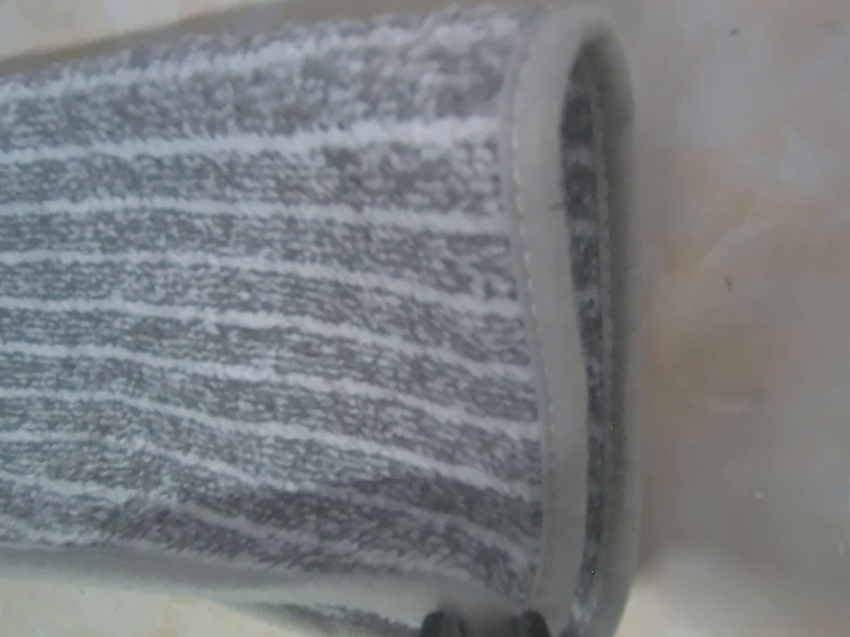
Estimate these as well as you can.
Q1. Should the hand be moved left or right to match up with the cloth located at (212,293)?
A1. left

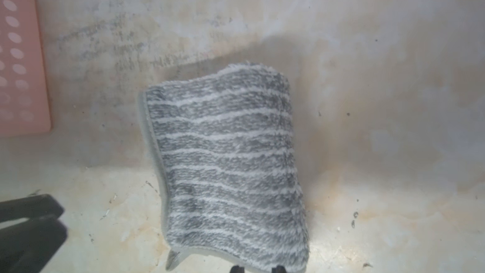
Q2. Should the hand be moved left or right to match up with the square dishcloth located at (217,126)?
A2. left

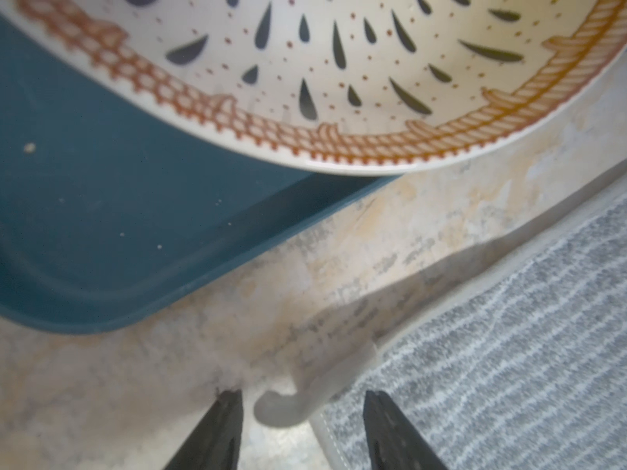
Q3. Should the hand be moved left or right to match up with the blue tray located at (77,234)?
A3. left

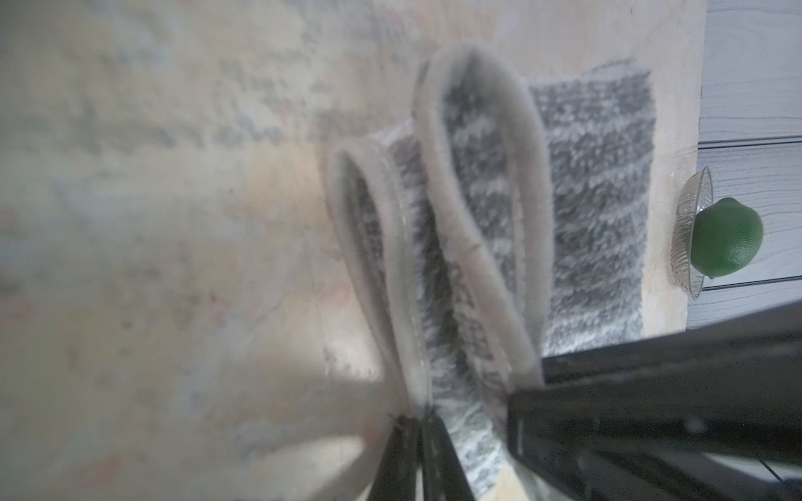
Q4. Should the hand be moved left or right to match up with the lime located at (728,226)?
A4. right

